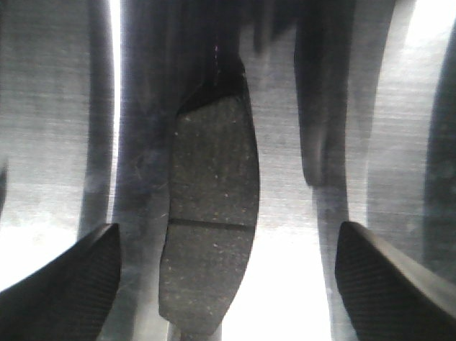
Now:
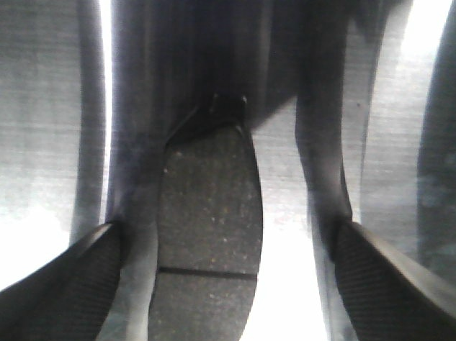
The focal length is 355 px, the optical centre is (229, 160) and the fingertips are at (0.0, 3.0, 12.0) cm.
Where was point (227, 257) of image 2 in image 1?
[228, 211]
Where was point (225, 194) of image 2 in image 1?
[227, 155]
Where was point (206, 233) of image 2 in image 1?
[210, 189]
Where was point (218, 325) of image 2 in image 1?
[220, 272]
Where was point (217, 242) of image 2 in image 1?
[219, 197]
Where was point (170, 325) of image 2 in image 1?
[179, 272]
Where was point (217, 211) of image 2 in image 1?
[220, 169]
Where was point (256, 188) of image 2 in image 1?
[252, 150]
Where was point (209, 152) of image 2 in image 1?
[213, 117]
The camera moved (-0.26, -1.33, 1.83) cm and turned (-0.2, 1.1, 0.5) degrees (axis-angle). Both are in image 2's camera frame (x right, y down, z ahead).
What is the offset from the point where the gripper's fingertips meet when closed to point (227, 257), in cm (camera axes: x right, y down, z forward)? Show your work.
Match in image 1: (228, 211)
Lens distortion: small
Without the rotation = (228, 211) rotated by (0.2, -1.1, -0.5) degrees = (222, 210)
Disparity in y = 210 - 257 = -47 px
Pixels from centre = 210 - 160 = 50 px
Depth = (focal length · move down - pixels from centre · move ahead) / disparity = (355 · (-1.33) - 50 · 1.83) / (-47) = (-472.15 - 91.5) / (-47) = -563.65 / (-47) = 12.0 cm
Right of the camera = (x - centre x) · depth / focal length = (227 - 229) · 12.0 / 355 = -0.1 cm
Down from the camera = (y - centre y) · depth / focal length = (257 - 160) · 12.0 / 355 = 3.3 cm
From the fingertips = (right, down, depth) - fingertips = (-0.1, 3.3, 12.0) - (0.0, 3.0, 12.0) = (-0.1, 0.3, 0.0) cm
If I closed now, would that point be between the fingertips? yes
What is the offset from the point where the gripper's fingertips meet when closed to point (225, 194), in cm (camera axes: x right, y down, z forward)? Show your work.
Match in image 1: (227, 155)
Lens distortion: small
Without the rotation = (227, 155) rotated by (0.2, -1.1, -0.5) degrees = (220, 154)
Disparity in y = 154 - 194 = -40 px
Pixels from centre = 154 - 160 = -6 px
Depth = (focal length · move down - pixels from centre · move ahead) / disparity = (355 · (-1.33) - (-6) · 1.83) / (-40) = (-472.15 - (-10.98)) / (-40) = -461.17 / (-40) = 11.5 cm
Right of the camera = (x - centre x) · depth / focal length = (225 - 229) · 11.5 / 355 = -0.1 cm
Down from the camera = (y - centre y) · depth / focal length = (194 - 160) · 11.5 / 355 = 1.1 cm
From the fingertips = (right, down, depth) - fingertips = (-0.1, 1.1, 11.5) - (0.0, 3.0, 12.0) = (-0.1, -1.9, -0.5) cm
If I closed now, would that point be between the fingertips? no
